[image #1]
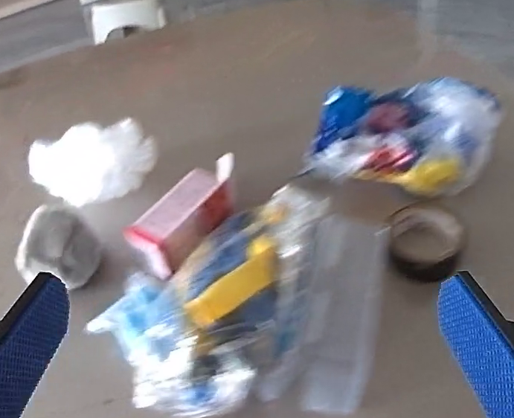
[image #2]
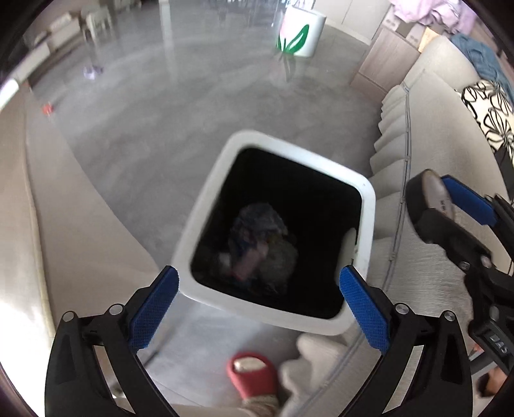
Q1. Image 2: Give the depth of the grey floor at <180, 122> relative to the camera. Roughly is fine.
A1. Looks like 55 centimetres.

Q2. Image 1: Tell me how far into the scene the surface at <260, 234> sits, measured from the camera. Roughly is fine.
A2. It's roughly 21 centimetres from the lens.

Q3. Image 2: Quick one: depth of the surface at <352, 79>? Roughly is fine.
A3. Its depth is about 77 centimetres.

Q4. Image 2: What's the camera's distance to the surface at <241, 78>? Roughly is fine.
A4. The camera is 66 centimetres from the surface at <241, 78>.

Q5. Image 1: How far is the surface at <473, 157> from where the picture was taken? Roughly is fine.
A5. Depth: 26 centimetres.

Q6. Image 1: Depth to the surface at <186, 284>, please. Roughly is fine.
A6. Maybe 20 centimetres.

